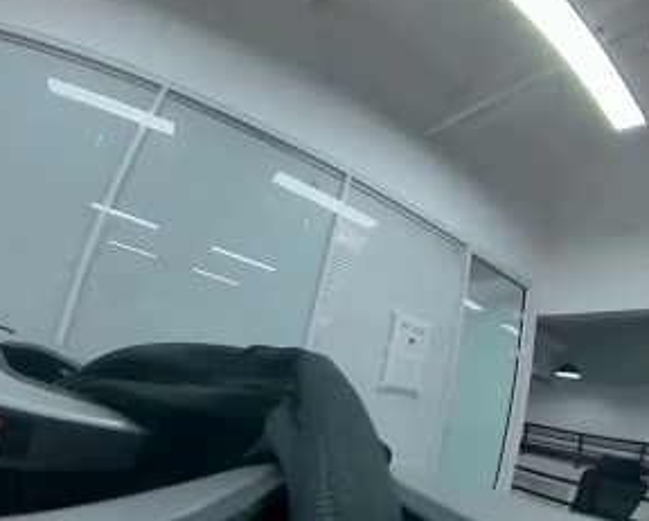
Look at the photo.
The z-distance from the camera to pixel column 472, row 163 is 263 cm.
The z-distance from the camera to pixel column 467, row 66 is 233 cm.
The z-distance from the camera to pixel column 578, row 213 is 262 cm.
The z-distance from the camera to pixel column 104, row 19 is 147 cm.
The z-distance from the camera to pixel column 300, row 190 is 183 cm.
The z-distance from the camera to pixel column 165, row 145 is 152 cm.
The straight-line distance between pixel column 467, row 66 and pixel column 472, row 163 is 76 cm.
